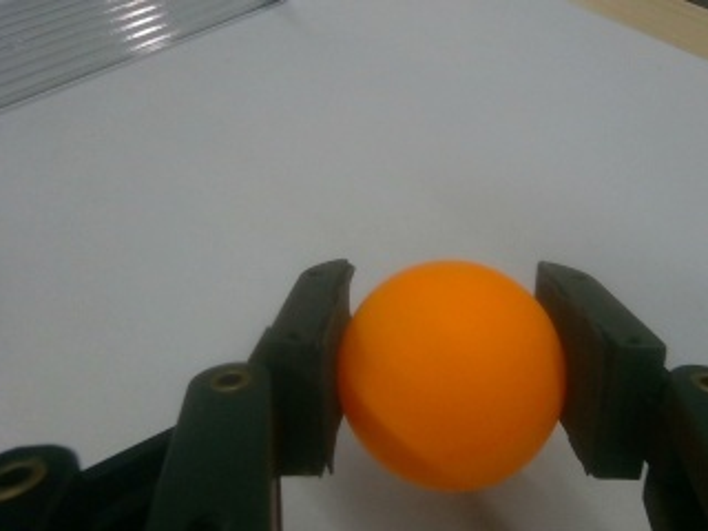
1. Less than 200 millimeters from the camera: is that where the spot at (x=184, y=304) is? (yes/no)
yes
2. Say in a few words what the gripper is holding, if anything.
An orange ball
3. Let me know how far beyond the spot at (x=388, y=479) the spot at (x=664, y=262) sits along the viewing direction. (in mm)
It's 30 millimeters farther away.
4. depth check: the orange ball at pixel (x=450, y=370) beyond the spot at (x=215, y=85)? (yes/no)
no
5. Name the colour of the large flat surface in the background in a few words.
White or light grey
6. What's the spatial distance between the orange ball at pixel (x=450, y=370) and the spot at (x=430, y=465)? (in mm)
Looks like 16 millimeters.
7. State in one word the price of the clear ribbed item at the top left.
Unknown
